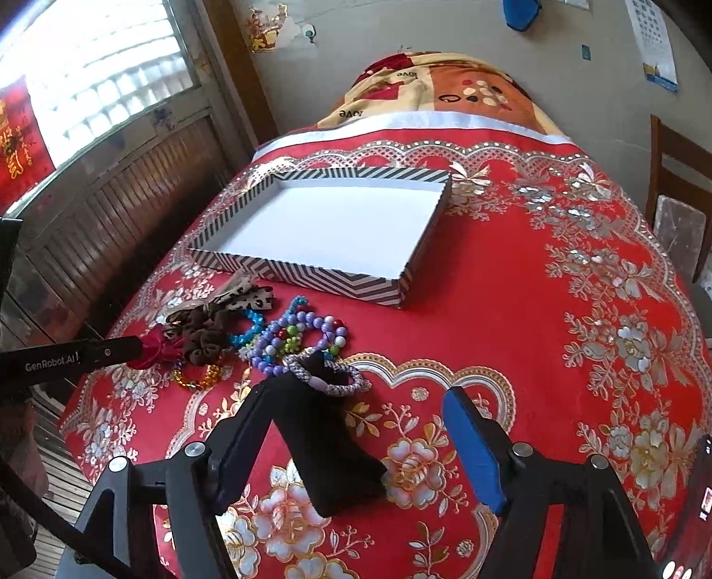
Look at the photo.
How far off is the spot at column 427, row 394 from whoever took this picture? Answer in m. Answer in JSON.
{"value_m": 0.198}
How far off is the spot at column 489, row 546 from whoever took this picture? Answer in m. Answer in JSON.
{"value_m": 0.110}
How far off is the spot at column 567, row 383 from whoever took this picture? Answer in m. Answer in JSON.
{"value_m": 0.171}
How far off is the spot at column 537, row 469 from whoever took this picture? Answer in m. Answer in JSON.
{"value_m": 0.058}
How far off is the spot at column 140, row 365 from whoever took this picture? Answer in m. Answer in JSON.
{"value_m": 0.241}
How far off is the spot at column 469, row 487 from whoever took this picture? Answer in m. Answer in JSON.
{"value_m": 0.143}
